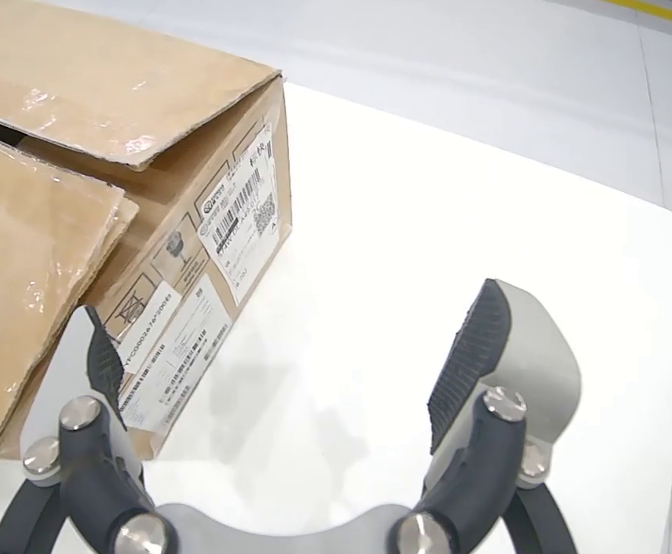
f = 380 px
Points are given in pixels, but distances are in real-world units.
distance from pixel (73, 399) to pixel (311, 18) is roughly 187.5 centimetres
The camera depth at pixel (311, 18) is 156.8 centimetres.
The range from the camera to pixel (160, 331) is 21.8 centimetres.
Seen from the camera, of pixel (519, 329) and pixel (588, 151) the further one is pixel (588, 151).
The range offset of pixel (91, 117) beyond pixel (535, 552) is 10.2 centimetres.
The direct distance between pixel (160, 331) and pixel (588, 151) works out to 146.2 centimetres.
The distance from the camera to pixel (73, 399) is 7.8 centimetres.
